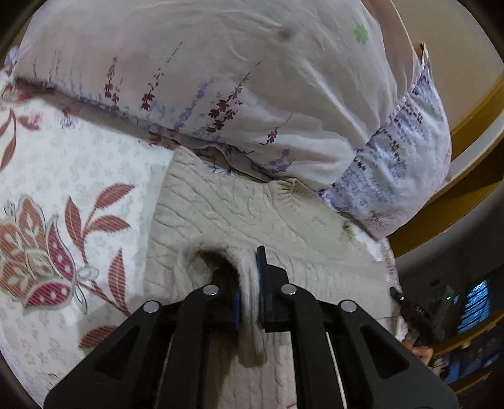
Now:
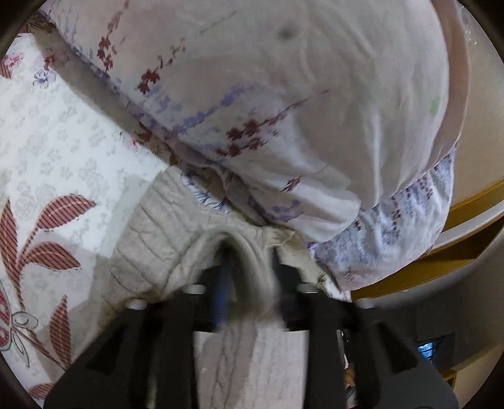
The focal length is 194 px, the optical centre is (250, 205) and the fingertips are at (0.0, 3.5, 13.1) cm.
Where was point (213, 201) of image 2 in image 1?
[221, 170]
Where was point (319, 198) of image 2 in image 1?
[301, 142]
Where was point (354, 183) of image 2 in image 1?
[326, 122]
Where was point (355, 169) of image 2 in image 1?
[322, 110]
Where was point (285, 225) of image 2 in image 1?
[285, 175]
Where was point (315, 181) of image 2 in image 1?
[291, 129]
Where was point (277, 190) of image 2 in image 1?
[263, 145]
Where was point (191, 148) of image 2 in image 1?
[192, 136]
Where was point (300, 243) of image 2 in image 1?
[308, 190]
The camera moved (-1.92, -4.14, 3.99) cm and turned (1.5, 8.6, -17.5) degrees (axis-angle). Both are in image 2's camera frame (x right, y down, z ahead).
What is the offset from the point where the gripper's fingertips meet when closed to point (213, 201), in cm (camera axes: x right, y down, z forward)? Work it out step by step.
In image 1: (221, 170)
Lens distortion: small
With the camera's turn undone = (221, 170) rotated by (-1.5, -8.6, 17.5) degrees = (203, 162)
Disparity in y = 162 - 201 = -39 px
Pixels from centre = 162 - 205 = -43 px
Depth = (focal length * move down - pixels from centre * move ahead) / disparity = (194 * (-4.14) - (-43) * 3.99) / (-39) = (-803.16 - (-171.57)) / (-39) = -631.59 / (-39) = 16.2 cm
Right of the camera = (x - centre x) * depth / focal length = (213 - 250) * 16.2 / 194 = -3.1 cm
Down from the camera = (y - centre y) * depth / focal length = (201 - 205) * 16.2 / 194 = -0.3 cm
Offset = (right, down, depth) - fingertips = (-3.1, -0.3, 16.2) - (0.0, 3.5, 13.1) = (-3.1, -3.8, 3.1) cm
Between the fingers? no
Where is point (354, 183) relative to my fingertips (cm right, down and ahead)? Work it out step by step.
In image 1: (326, 122)
Lens distortion: large, but it mostly cancels out here
With the camera's turn undone = (326, 122) rotated by (-1.5, -8.6, 17.5) degrees = (313, 153)
Disparity in x = 313 - 354 = -41 px
Pixels from centre = 313 - 250 = 63 px
Depth = (focal length * move right - pixels from centre * move ahead) / disparity = (194 * (-1.92) - 63 * 3.99) / (-41) = (-372.48 - 251.37) / (-41) = -623.85 / (-41) = 15.2 cm
Right of the camera ≈ 9.1 cm
Down from the camera ≈ -2.0 cm
Offset = (right, down, depth) - fingertips = (9.1, -2.0, 15.2) - (0.0, 3.5, 13.1) = (9.1, -5.5, 2.1) cm
Between the fingers? no
